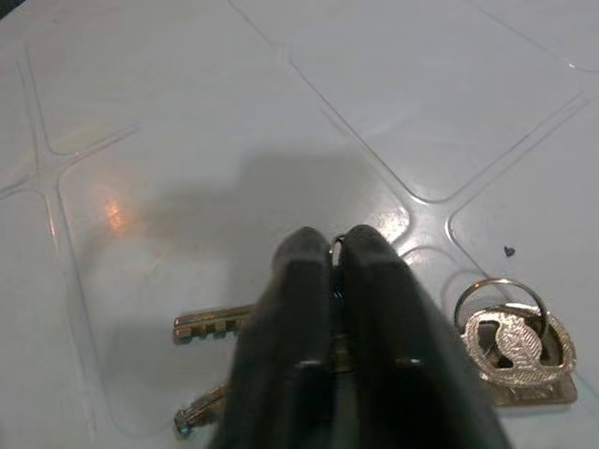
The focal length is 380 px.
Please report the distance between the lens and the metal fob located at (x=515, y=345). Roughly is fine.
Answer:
0.10 m.
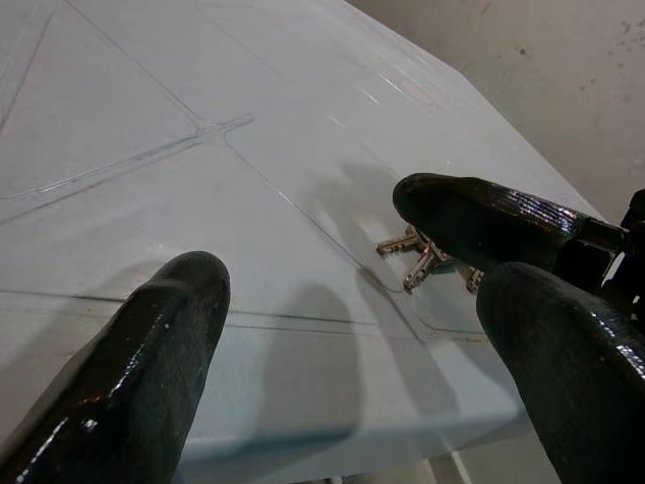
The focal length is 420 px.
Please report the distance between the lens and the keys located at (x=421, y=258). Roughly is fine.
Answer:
0.20 m.
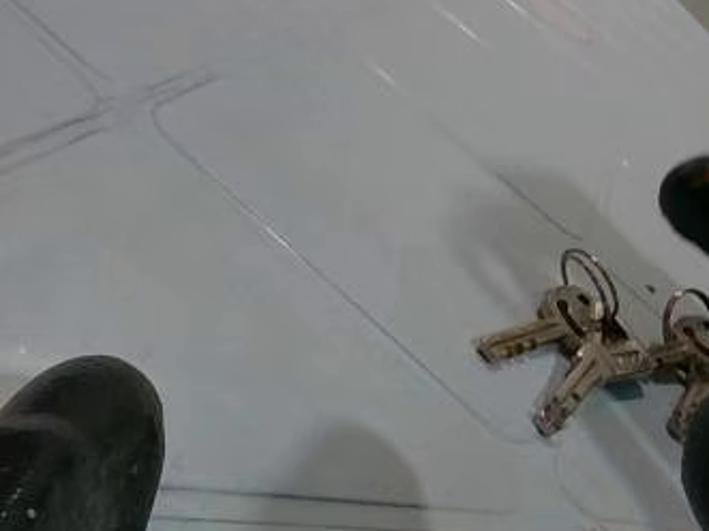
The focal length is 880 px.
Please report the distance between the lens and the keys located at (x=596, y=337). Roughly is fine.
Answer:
0.21 m.
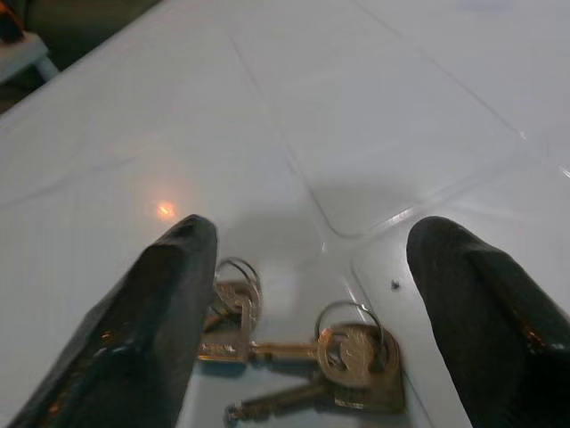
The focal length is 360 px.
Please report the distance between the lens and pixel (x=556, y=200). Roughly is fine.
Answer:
0.16 m.
